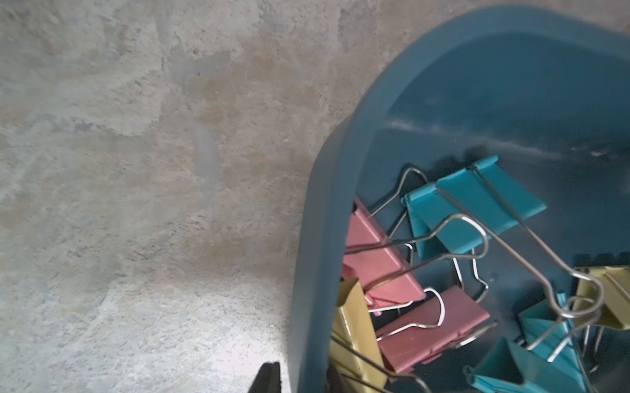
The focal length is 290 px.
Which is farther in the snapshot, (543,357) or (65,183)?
(543,357)

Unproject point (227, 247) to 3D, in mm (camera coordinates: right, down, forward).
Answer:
(-36, 20, 119)

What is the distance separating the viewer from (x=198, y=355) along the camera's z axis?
0.122 metres

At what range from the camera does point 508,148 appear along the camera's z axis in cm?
14.6

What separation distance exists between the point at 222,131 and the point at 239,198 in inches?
1.01

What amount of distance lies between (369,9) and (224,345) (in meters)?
0.147

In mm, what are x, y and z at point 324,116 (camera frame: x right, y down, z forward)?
(4, -31, 123)

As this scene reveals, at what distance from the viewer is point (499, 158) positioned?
145 mm

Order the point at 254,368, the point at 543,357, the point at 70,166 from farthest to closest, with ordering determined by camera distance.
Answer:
1. the point at 543,357
2. the point at 254,368
3. the point at 70,166

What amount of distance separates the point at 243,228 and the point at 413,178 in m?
0.078

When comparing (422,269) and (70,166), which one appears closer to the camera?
(70,166)

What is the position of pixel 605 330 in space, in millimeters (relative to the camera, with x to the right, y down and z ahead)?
(178, 77, 183)

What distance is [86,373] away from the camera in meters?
0.112

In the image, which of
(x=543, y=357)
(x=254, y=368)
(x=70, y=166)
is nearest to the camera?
(x=70, y=166)

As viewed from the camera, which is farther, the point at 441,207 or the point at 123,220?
the point at 441,207

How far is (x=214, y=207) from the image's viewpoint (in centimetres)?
11.6

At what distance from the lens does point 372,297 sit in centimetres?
12.5

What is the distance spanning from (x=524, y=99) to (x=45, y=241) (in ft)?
0.590

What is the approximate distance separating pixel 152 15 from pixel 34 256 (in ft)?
0.301

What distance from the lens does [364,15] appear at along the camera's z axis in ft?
0.399

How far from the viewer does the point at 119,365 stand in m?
0.115

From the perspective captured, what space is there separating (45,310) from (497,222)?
18.2 centimetres

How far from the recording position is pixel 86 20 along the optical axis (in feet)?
0.318
